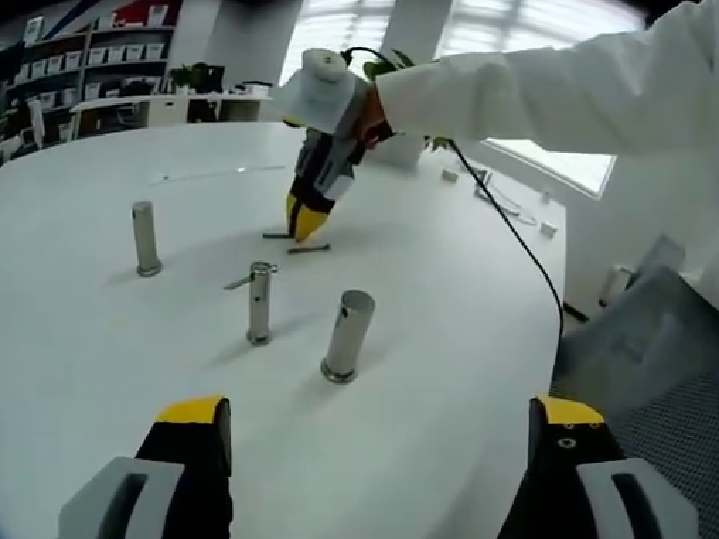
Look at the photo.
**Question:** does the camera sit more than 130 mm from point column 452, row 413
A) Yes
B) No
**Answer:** A

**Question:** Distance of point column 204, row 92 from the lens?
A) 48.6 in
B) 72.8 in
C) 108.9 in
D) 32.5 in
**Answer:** C

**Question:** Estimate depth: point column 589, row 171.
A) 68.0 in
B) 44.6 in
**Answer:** A

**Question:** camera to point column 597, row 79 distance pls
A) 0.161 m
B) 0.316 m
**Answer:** A

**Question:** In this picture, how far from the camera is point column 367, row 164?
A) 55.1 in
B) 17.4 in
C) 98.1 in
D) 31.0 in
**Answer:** D

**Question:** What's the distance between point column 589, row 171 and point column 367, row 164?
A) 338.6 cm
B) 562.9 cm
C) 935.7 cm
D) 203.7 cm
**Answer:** D

